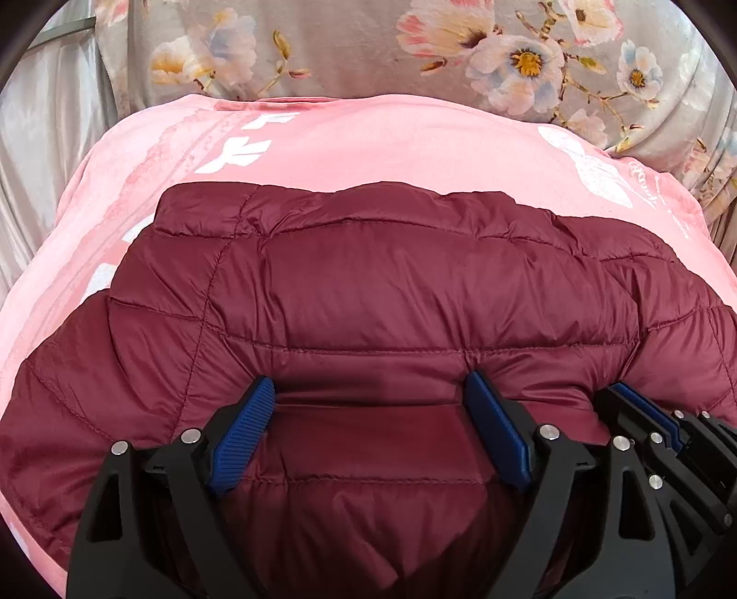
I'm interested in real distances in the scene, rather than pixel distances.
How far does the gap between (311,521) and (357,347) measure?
69 mm

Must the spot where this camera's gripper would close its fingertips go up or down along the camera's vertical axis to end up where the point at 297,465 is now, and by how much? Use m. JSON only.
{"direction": "down", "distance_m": 0.022}

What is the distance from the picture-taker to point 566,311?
0.11 meters

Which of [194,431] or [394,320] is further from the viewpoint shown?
[394,320]

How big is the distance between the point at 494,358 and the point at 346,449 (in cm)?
6.9

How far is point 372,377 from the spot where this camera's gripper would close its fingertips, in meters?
0.02

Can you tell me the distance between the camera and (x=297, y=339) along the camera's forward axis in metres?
0.11

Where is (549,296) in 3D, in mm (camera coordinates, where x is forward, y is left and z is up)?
(115, -86, 1)

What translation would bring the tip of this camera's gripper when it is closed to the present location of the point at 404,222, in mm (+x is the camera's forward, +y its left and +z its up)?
(8, -18, 73)

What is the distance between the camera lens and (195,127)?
36.4cm

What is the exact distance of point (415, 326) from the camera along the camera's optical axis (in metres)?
0.11

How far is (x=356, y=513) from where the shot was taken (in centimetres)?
6.8

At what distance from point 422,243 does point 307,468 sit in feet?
0.35

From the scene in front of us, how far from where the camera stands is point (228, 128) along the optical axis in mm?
390

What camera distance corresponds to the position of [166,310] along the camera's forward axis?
11.2 cm

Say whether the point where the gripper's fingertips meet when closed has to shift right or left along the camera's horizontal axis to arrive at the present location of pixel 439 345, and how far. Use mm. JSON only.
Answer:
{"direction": "right", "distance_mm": 29}

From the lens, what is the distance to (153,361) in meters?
0.10

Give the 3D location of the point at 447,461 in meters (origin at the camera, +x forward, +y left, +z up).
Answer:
(0.080, -0.026, -0.054)

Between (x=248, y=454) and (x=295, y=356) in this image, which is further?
(x=295, y=356)

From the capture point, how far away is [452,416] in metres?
0.10

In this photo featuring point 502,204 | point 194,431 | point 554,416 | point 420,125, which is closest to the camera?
point 194,431

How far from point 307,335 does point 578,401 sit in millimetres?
125

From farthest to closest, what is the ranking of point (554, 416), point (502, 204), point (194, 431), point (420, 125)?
point (420, 125), point (502, 204), point (554, 416), point (194, 431)

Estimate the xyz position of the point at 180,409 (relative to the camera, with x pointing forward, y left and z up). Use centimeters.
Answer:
(9.4, 8.0, -4.7)

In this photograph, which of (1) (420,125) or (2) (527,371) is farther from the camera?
(1) (420,125)

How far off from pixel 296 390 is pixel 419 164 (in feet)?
0.96

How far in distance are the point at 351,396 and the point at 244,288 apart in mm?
68
